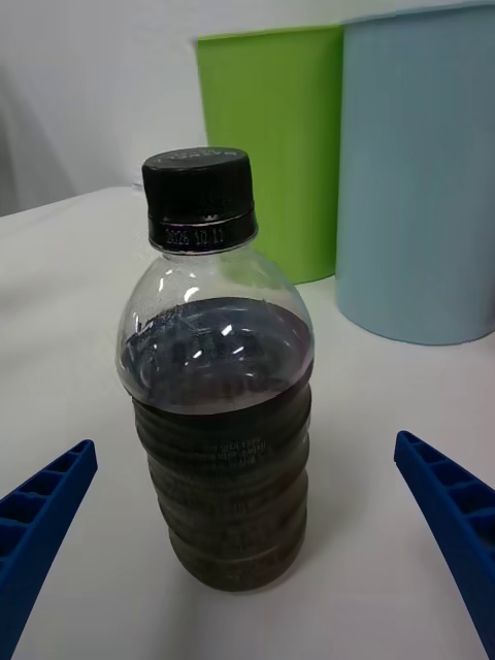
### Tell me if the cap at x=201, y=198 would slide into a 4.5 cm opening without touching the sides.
yes

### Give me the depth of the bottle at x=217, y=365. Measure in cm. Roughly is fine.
12 cm

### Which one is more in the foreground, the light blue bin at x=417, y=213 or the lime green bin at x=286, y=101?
the light blue bin

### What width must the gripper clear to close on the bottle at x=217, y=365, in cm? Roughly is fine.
6 cm

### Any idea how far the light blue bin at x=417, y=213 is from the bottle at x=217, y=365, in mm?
222 mm

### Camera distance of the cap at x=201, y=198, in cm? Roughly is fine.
10 cm

